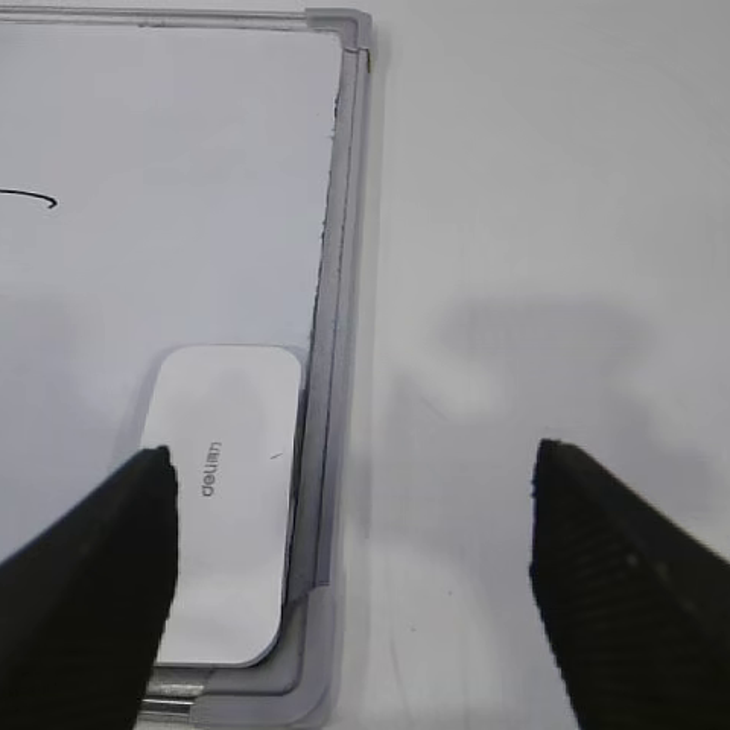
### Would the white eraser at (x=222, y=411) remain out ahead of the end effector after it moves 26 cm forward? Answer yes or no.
no

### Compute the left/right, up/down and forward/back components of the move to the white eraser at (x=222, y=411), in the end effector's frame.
left by 0.050 m; down by 0.080 m; forward by 0.166 m

